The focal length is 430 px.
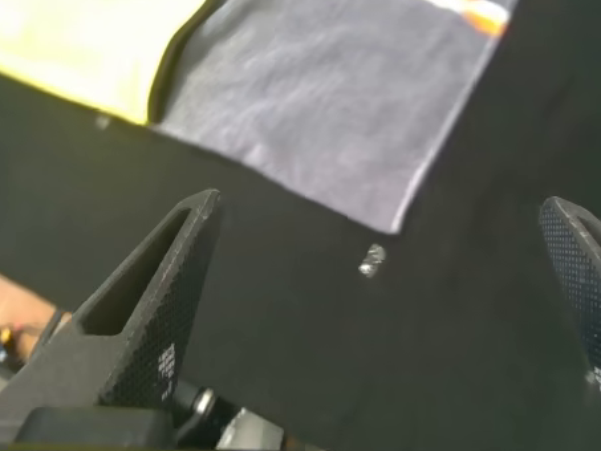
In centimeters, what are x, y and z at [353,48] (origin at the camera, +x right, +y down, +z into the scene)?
(5.6, -18.5, 44.7)

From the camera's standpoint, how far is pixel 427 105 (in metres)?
0.430

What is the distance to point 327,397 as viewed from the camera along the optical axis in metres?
0.400

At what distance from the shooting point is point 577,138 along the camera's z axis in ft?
1.358

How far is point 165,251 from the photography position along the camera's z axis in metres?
0.103

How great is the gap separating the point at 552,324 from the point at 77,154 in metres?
0.506

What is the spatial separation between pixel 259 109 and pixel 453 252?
241mm

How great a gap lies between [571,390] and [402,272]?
0.624 ft

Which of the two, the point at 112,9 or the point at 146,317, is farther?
the point at 112,9

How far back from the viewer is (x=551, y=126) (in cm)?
41.8

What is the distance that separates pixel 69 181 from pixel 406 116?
0.352 meters

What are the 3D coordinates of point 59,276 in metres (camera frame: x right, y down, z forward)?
(-0.237, 0.051, 0.450)

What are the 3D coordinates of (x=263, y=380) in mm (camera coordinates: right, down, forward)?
(-34, 145, 410)

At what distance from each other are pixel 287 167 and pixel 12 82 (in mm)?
318

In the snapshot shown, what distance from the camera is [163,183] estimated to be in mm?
455

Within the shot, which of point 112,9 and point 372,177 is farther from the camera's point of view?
point 112,9

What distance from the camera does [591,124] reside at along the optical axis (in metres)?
0.415

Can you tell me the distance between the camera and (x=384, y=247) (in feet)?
1.370

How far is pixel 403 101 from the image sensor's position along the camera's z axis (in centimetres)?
43.3

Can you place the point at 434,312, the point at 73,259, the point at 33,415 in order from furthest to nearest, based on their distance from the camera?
1. the point at 73,259
2. the point at 434,312
3. the point at 33,415

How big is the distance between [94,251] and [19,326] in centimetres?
12.5

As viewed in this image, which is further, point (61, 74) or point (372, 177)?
point (61, 74)

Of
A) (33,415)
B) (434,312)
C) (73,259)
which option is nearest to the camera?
(33,415)
